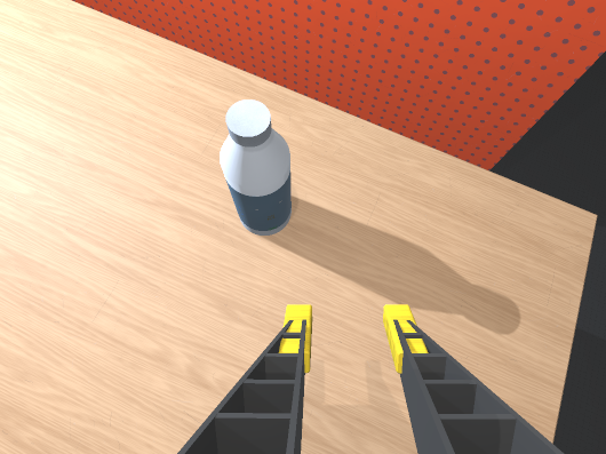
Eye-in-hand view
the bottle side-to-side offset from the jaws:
0.059 m left
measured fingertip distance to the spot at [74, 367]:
0.318 m
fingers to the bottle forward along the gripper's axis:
0.145 m
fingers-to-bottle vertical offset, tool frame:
0.034 m up
